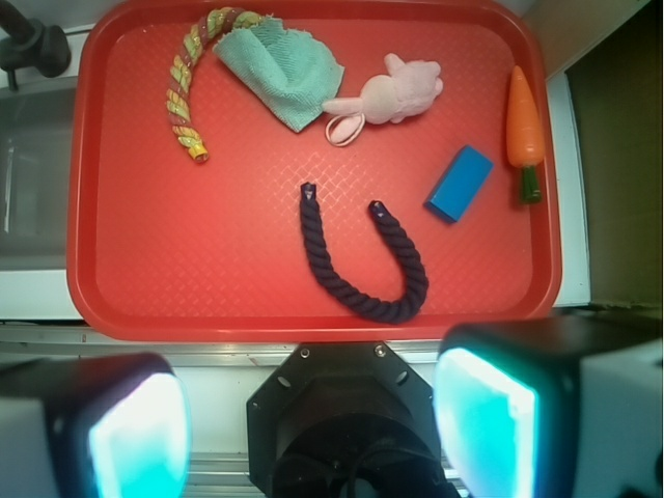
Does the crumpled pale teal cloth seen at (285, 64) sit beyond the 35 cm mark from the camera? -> no
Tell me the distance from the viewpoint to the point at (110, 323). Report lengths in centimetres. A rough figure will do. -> 27 cm
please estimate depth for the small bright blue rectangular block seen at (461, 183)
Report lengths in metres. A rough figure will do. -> 0.28 m
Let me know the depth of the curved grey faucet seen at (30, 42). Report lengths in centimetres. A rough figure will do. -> 26 cm
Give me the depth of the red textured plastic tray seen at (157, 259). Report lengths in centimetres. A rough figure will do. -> 28 cm
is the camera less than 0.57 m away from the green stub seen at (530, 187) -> yes
